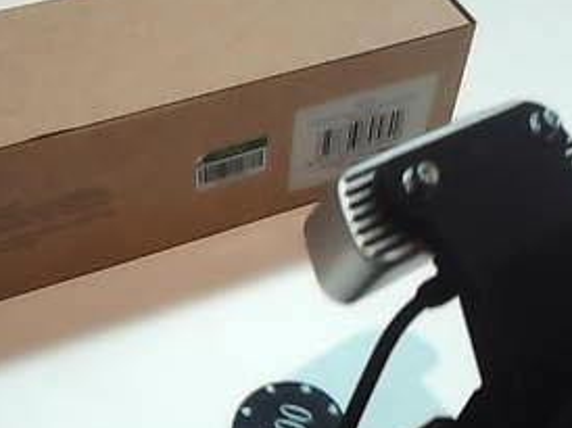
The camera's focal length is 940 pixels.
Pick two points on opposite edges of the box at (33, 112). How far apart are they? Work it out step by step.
Real span ~ 9.1 cm
Endpoints: (11, 10), (70, 275)
Span in the image = sqrt((70 - 11)**2 + (275 - 10)**2) = 271 px
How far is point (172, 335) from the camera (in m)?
0.335
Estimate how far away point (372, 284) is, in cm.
20.3
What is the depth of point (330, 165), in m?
0.365
